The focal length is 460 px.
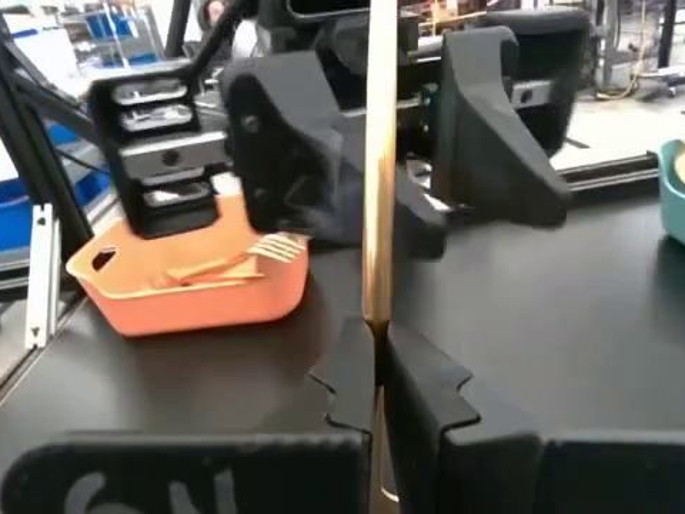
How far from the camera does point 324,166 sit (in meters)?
0.14

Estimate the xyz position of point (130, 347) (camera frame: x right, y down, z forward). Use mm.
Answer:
(-194, 83, 417)

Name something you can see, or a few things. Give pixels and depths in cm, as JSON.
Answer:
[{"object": "upright gold stick", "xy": [380, 186], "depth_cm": 9.9}]

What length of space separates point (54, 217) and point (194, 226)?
1.296 ft

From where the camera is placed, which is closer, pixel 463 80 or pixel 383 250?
pixel 383 250

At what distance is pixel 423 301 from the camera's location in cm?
40.9

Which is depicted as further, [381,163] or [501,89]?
[501,89]

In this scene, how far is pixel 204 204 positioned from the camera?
18.0 cm

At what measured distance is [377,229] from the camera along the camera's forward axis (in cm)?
10.1

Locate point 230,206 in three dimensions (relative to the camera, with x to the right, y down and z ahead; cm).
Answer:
(-12.0, -5.4, 49.1)

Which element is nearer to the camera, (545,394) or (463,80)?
(463,80)

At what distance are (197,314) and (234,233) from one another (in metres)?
0.13

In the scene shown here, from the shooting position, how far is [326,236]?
154 millimetres

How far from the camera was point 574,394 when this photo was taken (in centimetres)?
29.0

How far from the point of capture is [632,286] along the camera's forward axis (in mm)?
379

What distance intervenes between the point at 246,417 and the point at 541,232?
0.35 meters

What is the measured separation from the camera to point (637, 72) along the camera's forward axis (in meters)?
3.80

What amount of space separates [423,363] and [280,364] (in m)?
0.30
